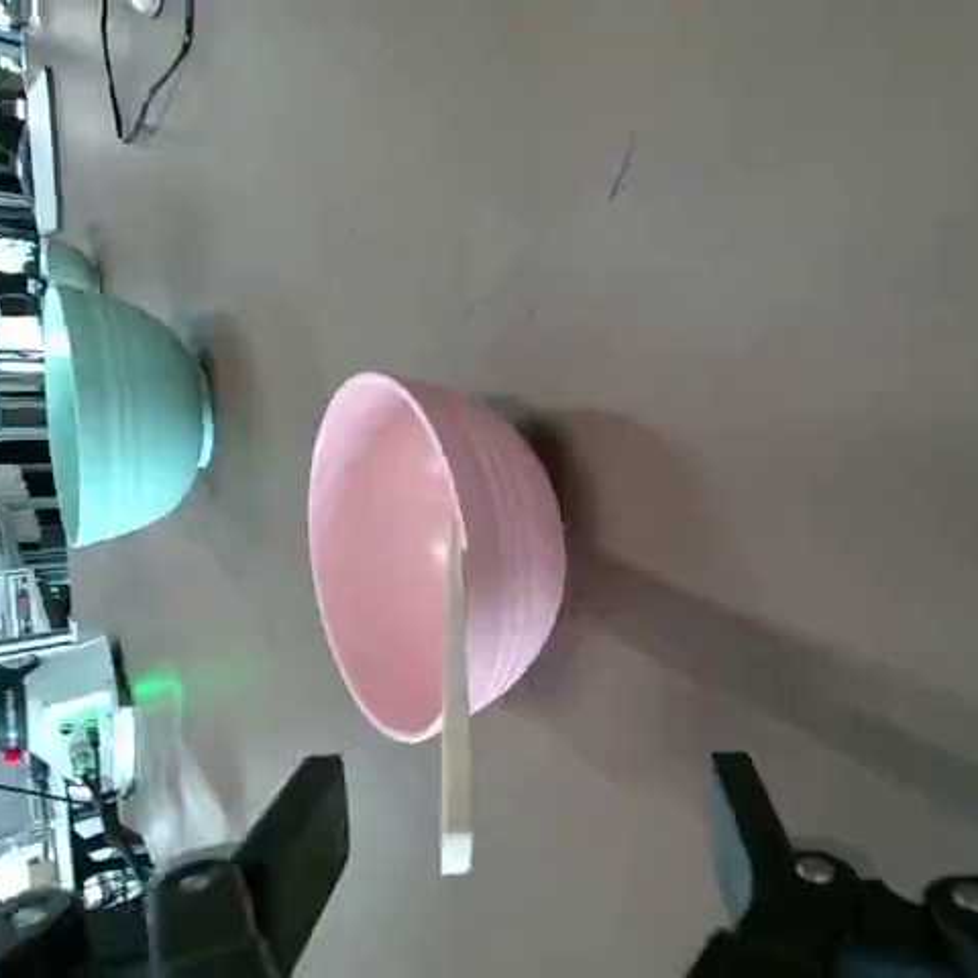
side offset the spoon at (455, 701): 1.2 cm to the left.
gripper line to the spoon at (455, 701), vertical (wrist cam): 2.1 cm up.
